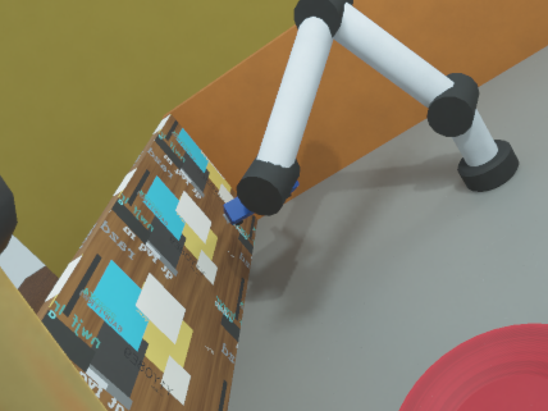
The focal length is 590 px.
From the lens, pixel (483,103) is about 984 mm away.
Seen from the camera, pixel (141,313) lies at a depth of 712 mm.
The distance from the camera to pixel (462,4) is 982 mm.
The range from the camera to pixel (531,343) is 516 mm.
